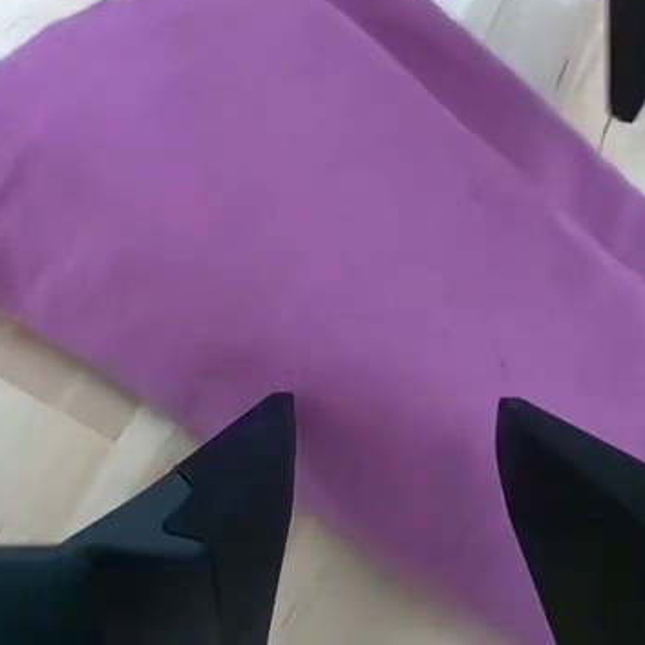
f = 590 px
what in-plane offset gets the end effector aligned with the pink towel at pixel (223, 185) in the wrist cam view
3.8 centimetres to the left and 3.7 centimetres up
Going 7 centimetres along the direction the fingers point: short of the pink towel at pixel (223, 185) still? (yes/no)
no
